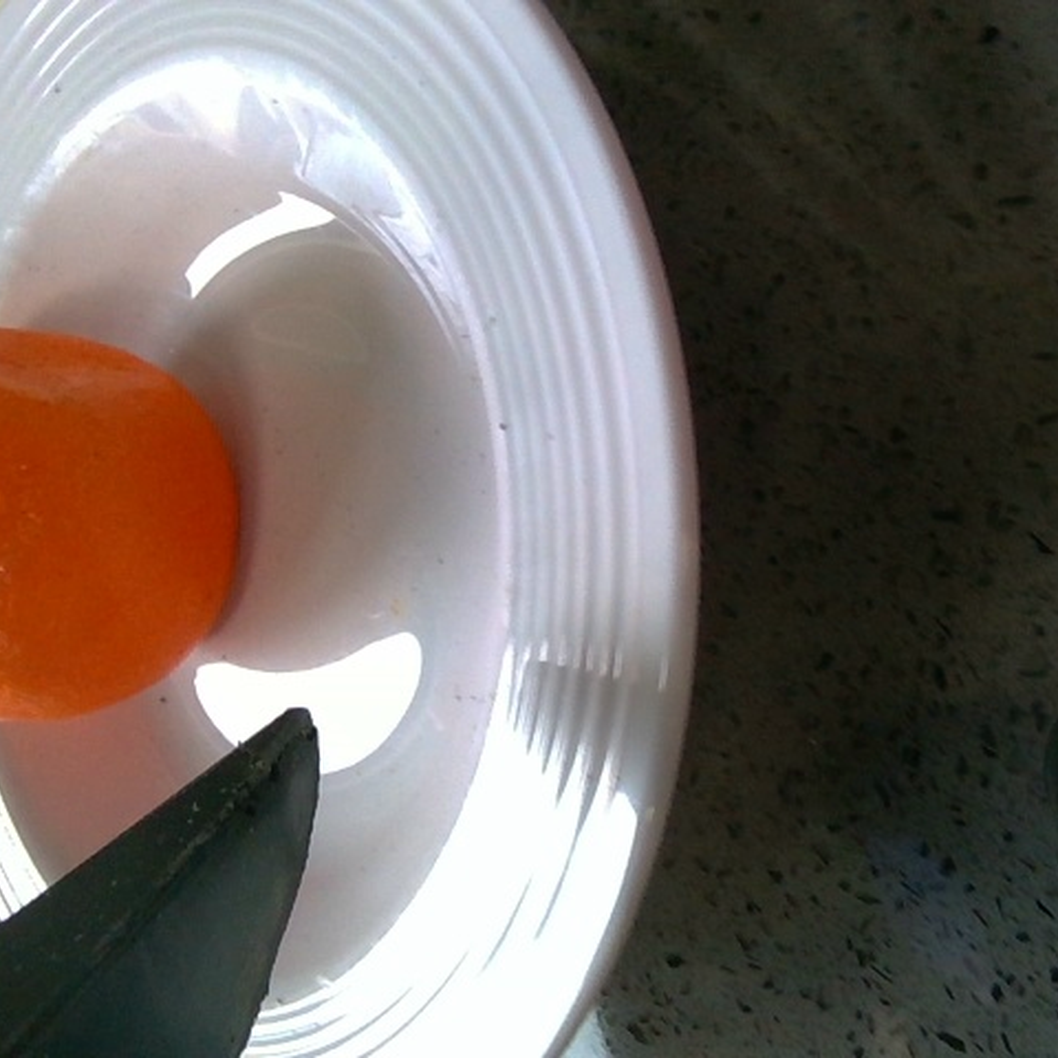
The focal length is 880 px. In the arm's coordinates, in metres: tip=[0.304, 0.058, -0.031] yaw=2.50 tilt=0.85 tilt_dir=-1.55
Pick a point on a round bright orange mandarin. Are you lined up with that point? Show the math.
Round bright orange mandarin: at (69, 474)
Spot straight below the gripper: (679, 736)
Gap right in the picture ≈ -0.104 m
Gap up in the picture ≈ 0.036 m
Picture right, in the arm's axes = (cos(yaw), sin(yaw)) = (cos(2.50), sin(2.50)) = (-0.801, 0.598)
Picture up, in the arm's axes = (-sin(yaw), cos(yaw)) = (-0.598, -0.801)
Move = gap right * picture right + gap up * picture up = -0.104 * (-0.801, 0.598) + 0.036 * (-0.598, -0.801) = (0.062, -0.091) m
Goal = tip + move = (0.304, 0.058) + (0.062, -0.091) = (0.366, -0.033) m
Length of the move = sqrt(0.062^2 + (-0.091)^2) = 0.110 m
Lined up (within 0.02 m)? 0.110 >= 0.02, so no
